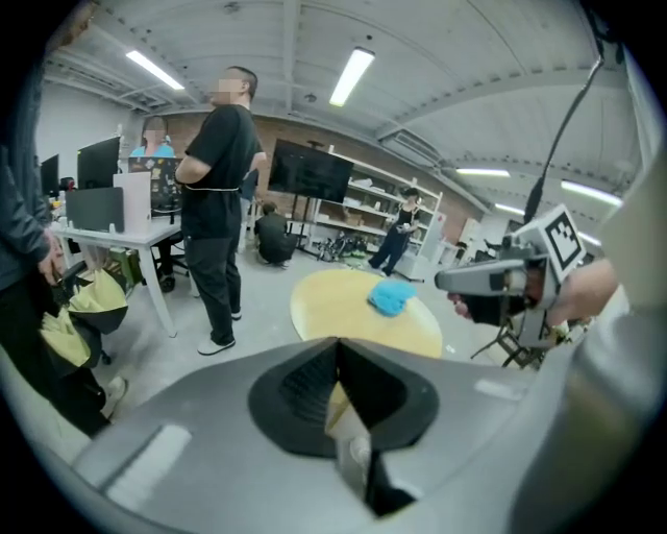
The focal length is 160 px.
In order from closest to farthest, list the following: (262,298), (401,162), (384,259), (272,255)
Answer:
(262,298) → (272,255) → (384,259) → (401,162)

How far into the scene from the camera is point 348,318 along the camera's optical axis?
50.2cm

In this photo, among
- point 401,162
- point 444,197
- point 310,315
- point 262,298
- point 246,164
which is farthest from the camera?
point 444,197

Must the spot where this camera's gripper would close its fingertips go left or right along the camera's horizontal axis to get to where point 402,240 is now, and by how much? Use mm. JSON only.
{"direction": "right", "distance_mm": 1106}

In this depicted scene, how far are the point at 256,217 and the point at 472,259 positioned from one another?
6.528 meters

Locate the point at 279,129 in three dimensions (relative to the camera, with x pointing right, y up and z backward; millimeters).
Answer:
(-1166, 2722, -2643)

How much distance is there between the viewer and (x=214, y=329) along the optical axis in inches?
30.99

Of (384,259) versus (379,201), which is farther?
(379,201)

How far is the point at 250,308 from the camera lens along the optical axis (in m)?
1.302

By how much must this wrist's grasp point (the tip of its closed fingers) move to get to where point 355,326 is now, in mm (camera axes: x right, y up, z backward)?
(57, -160, -361)

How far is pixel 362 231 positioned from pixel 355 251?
0.707 meters

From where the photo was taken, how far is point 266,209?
2021 mm

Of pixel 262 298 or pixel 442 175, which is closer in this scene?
pixel 262 298

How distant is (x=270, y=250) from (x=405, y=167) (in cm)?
395.6

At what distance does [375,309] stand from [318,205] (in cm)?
264.4

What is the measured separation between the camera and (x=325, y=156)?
2.255 metres

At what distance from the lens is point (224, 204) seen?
0.628 m

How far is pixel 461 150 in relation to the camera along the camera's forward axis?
238.2 cm

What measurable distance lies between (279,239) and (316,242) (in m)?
1.446

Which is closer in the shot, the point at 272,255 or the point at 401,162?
the point at 272,255

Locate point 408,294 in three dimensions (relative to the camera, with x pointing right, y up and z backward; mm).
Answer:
(274, -133, -556)

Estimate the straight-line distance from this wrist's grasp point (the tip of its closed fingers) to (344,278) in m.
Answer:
0.633

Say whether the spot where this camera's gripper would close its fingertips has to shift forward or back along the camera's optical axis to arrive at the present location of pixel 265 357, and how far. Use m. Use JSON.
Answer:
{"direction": "back", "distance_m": 0.041}

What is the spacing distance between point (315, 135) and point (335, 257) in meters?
2.691

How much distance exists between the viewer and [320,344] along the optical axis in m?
0.094

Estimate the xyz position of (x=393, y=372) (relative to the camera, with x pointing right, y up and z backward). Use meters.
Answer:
(0.026, -0.050, -0.058)

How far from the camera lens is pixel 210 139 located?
405 millimetres
